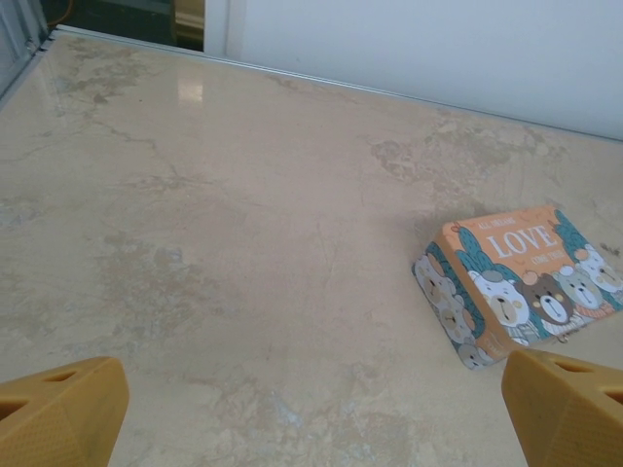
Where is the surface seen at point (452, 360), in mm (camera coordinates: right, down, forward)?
(140, 126, 366)

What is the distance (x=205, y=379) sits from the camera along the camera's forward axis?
1.004 ft

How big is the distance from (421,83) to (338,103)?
230 millimetres

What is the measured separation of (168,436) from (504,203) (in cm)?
49.5

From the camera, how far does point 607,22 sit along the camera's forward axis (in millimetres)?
630

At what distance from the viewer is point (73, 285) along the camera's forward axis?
12.86 inches

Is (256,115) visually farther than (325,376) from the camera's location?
Yes

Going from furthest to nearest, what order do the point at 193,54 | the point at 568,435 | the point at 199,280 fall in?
the point at 193,54, the point at 199,280, the point at 568,435

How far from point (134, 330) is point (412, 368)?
249mm

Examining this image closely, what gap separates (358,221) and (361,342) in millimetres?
148

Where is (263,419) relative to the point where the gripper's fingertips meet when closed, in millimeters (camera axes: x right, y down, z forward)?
(-36, 115, 204)

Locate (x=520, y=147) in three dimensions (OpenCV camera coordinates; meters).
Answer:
(0.357, -0.141, 0.632)

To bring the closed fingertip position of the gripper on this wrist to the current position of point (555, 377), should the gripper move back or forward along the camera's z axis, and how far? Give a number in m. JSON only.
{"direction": "back", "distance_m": 0.021}

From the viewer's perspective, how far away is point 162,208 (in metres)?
0.40

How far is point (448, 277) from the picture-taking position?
368 millimetres

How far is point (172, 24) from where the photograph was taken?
64.0 centimetres

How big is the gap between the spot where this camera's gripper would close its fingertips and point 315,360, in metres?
0.26

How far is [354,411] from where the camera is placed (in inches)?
12.50

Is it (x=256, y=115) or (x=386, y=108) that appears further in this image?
(x=386, y=108)

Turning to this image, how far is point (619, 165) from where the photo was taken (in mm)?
670

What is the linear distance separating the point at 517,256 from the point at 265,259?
249mm

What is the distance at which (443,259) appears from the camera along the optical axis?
369 mm

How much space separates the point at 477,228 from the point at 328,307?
6.64 inches

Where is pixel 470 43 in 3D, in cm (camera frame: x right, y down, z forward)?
(28.5, -32.8, 65.6)

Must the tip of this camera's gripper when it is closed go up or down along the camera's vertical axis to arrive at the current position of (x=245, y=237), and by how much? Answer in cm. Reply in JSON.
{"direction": "up", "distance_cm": 2.7}

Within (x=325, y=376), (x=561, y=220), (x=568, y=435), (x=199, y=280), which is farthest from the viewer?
(x=561, y=220)

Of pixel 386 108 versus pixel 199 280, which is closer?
pixel 199 280
